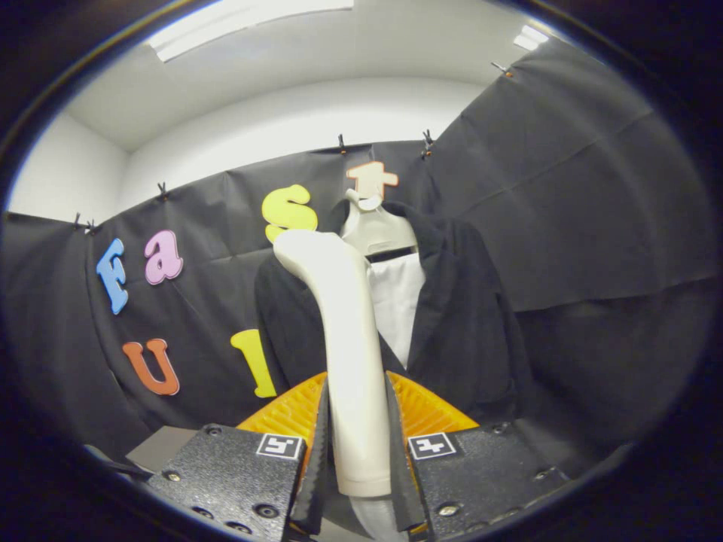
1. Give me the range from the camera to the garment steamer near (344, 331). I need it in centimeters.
Looks like 12.4 cm.
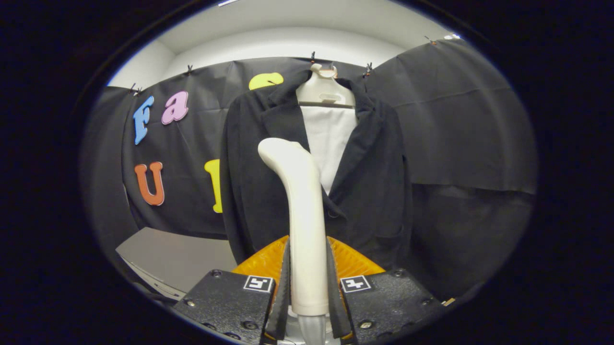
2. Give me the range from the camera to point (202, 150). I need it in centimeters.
Looks like 59.1 cm.
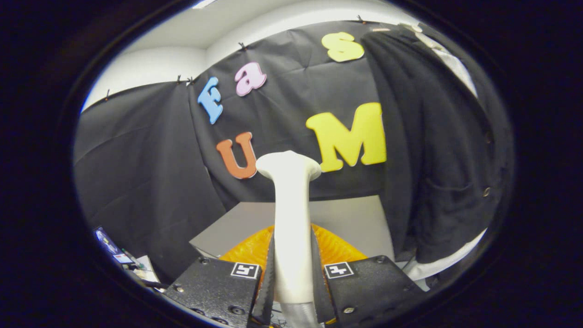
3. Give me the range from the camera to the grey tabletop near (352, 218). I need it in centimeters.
Looks like 31.1 cm.
